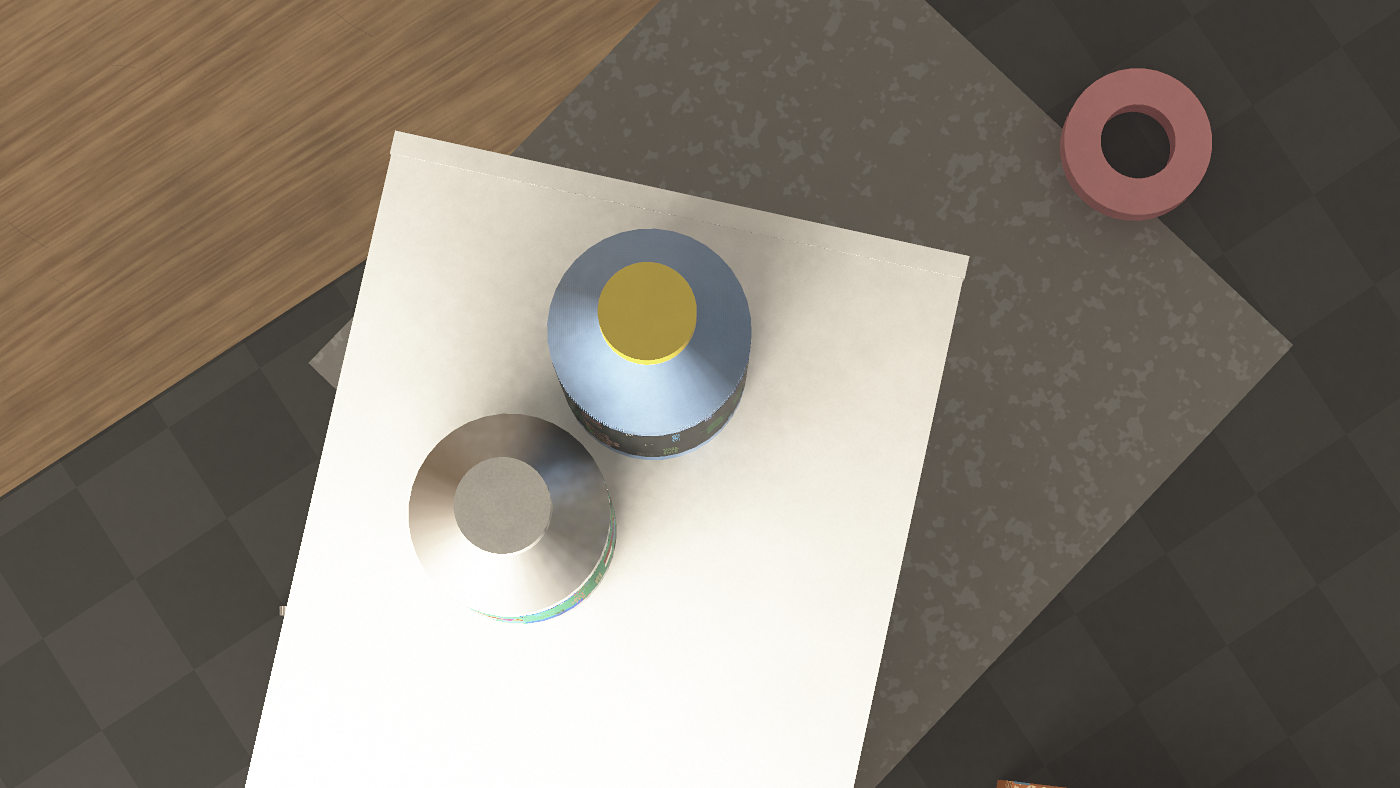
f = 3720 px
Would you say pixel (572, 453) sits under 200 cm away from the camera?
Yes
Distance of the bottle at (513, 519) from the lens (cm)? Reply in plain English.
It's roughly 115 cm from the lens.
Is distance camera to pixel (374, 480) smaller than 60 cm?
No
The bottle at (513, 519) from pixel (374, 480), distance (cm)? Reply in plain English.
Looks like 15 cm.
